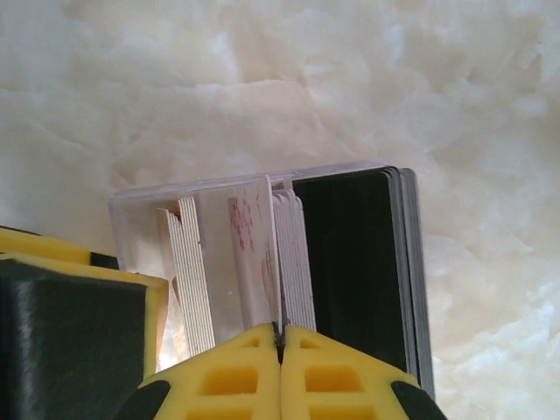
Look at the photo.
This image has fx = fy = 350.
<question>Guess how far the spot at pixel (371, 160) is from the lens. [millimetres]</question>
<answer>176</answer>
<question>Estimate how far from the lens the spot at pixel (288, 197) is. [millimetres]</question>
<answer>110</answer>
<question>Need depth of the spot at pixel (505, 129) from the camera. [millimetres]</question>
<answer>179</answer>
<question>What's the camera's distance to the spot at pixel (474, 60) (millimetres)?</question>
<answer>175</answer>
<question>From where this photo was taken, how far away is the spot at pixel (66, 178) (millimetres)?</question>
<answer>169</answer>
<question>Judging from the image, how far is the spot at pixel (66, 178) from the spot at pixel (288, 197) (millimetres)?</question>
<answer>124</answer>
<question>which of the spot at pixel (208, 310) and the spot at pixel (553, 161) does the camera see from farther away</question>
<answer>spot at pixel (553, 161)</answer>
